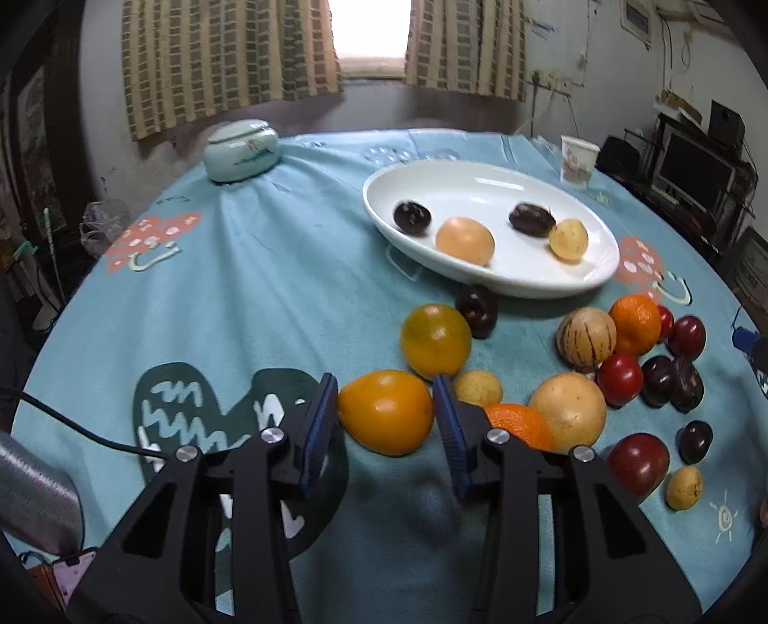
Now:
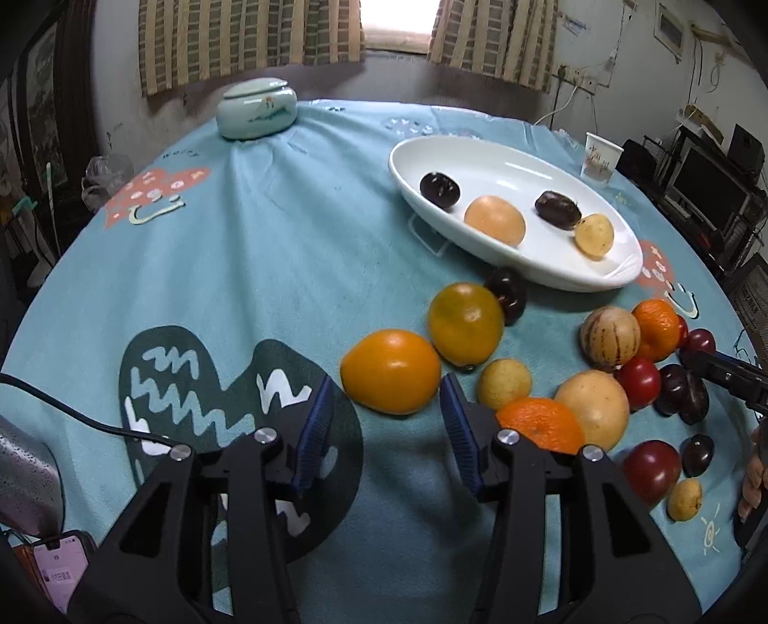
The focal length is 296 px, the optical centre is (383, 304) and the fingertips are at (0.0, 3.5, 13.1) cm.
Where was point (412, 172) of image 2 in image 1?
[385, 203]
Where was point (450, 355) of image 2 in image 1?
[422, 371]
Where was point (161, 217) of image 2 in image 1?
[160, 263]
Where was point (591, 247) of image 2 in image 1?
[566, 252]
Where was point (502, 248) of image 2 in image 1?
[470, 268]
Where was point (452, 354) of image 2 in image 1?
[424, 370]
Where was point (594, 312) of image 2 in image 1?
[567, 316]
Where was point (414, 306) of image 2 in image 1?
[391, 329]
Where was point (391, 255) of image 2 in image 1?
[369, 284]
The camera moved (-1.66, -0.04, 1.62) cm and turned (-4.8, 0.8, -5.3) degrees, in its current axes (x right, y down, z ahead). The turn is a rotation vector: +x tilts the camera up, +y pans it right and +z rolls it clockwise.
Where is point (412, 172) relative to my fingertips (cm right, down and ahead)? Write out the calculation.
Match in image 1: (385, 203)
Lens distortion: too large to triangulate
Estimated depth ~ 25.8 cm
Right of the camera ~ 2.7 cm
Down from the camera ~ -12.4 cm
From the fingertips = (right, down, depth) - fingertips = (2.7, -12.4, 25.8) - (0.0, 3.5, 13.1) = (2.7, -15.9, 12.7) cm
Between the fingers? no
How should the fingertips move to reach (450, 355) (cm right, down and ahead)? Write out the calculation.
Match in image 1: (422, 371)
Lens distortion: small
Corrected for the turn = (422, 371) rotated by (4.8, -0.8, 5.3) degrees = (412, 348)
Parallax in x = 412 - 450 = -38 px
Pixels from centre = 412 - 383 = 29 px
Depth = (focal length * move right - pixels from centre * move ahead) / parallax = (296 * (-1.66) - 29 * 1.62) / (-38) = (-491.36 - 46.98) / (-38) = -538.34 / (-38) = 14.2 cm
Right of the camera = (x - centre x) * depth / focal length = (450 - 383) * 14.2 / 296 = 3.2 cm
Down from the camera = (y - centre y) * depth / focal length = (355 - 304) * 14.2 / 296 = 2.4 cm
From the fingertips = (right, down, depth) - fingertips = (3.2, 2.4, 14.2) - (0.0, 3.5, 13.1) = (3.2, -1.1, 1.1) cm
Between the fingers? maybe
